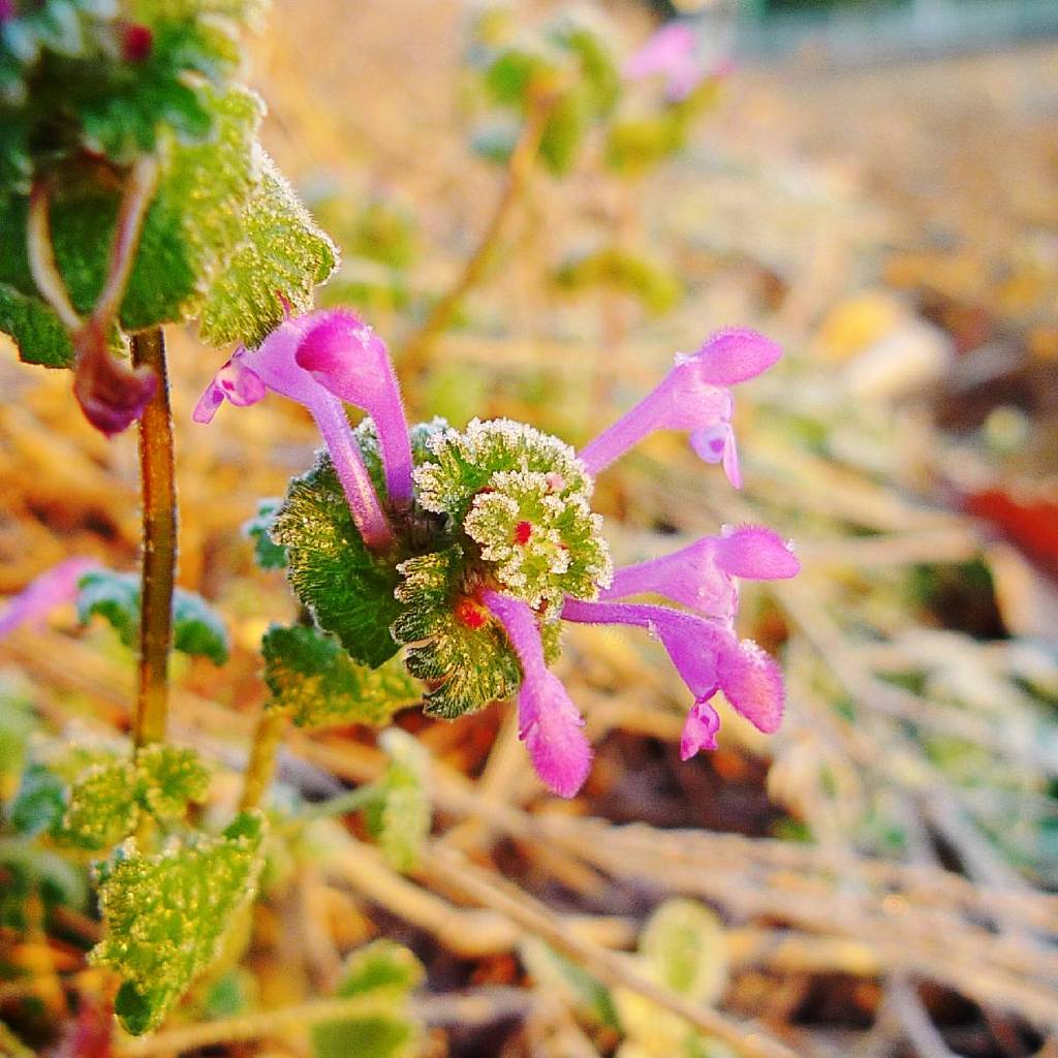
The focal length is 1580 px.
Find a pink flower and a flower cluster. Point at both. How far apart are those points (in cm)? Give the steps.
Pink flower: at (311, 396), depth ~ 8.9 cm
Flower cluster: at (521, 534), depth ~ 8.4 cm
Difference in the image plane ~ 1.4 cm
Depth difference = 8.9 - 8.4 = 0.5 cm
Total distance = sqrt(difference in the image plane**2 + depth difference**2) = sqrt(1.4**2 + 0.5**2) = 1.5 cm
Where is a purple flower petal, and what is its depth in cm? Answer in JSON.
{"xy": [702, 656], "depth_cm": 8.7}
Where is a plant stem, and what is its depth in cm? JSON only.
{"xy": [155, 542], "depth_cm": 9.1}
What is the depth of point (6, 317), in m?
0.081
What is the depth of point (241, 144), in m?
0.077
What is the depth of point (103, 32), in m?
0.074
